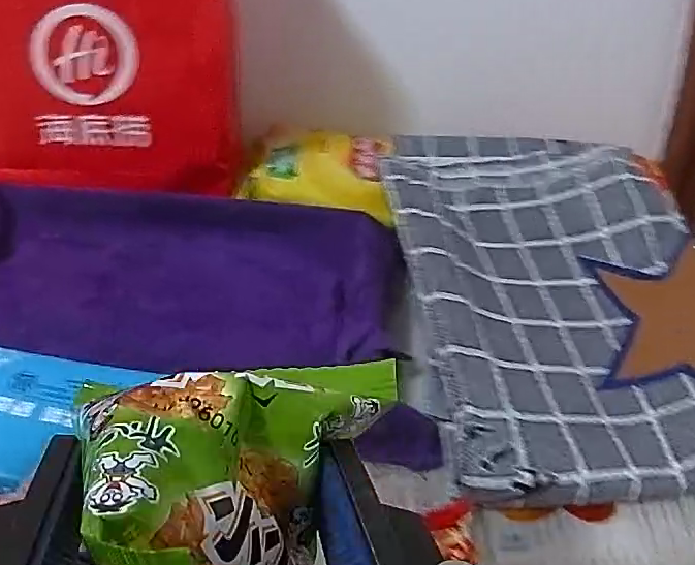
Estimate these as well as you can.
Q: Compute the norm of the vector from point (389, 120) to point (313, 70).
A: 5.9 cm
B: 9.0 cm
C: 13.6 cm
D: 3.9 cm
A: B
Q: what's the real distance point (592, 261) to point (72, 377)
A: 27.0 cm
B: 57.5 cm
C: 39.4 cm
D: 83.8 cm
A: C
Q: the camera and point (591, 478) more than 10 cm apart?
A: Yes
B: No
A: A
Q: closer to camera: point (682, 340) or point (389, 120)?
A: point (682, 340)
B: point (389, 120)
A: A
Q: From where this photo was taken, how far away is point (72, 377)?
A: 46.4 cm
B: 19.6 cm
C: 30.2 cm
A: C
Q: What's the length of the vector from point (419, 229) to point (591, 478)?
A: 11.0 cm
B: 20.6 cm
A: B
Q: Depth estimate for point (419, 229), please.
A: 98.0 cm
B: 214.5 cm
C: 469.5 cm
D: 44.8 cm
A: D
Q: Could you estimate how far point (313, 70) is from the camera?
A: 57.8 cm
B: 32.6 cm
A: A
